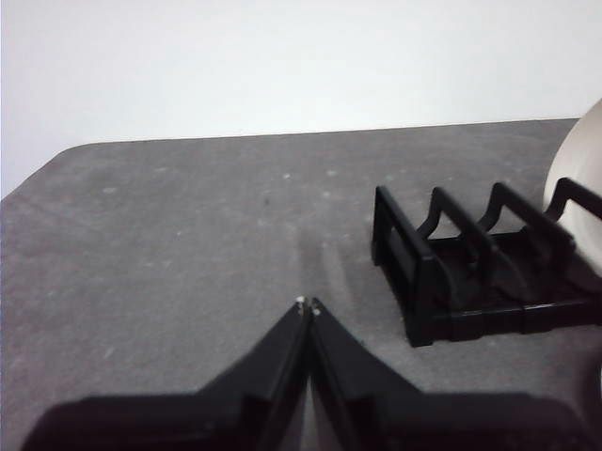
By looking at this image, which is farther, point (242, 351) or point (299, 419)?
point (242, 351)

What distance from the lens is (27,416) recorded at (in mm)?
268

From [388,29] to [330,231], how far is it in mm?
425

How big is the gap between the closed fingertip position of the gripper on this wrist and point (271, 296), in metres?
0.239

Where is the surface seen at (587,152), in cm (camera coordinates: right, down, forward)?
(26.4, -7.0, 40.6)

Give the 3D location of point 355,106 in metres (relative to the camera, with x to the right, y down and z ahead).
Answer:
(0.084, -0.214, 0.765)

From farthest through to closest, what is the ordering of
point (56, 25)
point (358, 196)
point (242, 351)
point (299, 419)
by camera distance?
point (56, 25) → point (358, 196) → point (242, 351) → point (299, 419)

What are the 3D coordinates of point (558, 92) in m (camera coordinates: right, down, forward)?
(0.454, -0.244, 0.780)

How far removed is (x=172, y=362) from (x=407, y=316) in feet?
0.576

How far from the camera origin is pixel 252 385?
8.1 centimetres

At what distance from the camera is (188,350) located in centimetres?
31.5

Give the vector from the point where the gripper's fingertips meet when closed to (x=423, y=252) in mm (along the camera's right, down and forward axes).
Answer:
(76, -10, 149)

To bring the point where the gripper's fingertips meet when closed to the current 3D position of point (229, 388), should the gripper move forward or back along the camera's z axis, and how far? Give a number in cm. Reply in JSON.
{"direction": "back", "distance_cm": 5.3}

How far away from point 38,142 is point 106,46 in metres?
0.212

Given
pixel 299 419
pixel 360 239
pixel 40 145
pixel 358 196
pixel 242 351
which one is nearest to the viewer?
pixel 299 419

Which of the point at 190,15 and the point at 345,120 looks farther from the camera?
the point at 345,120

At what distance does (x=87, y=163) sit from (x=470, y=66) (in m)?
0.655

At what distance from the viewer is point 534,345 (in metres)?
0.312

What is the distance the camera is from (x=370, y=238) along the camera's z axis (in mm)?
448

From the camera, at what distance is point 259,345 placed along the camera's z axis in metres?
0.099

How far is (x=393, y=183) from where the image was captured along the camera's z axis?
1.860ft

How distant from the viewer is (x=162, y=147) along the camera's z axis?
2.364 ft

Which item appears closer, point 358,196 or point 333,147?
point 358,196

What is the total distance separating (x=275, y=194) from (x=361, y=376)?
18.52 inches

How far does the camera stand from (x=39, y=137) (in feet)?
2.435

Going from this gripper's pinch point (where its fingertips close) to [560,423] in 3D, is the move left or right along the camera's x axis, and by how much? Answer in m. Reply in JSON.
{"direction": "right", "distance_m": 0.031}

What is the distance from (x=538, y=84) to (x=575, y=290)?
1.857 ft
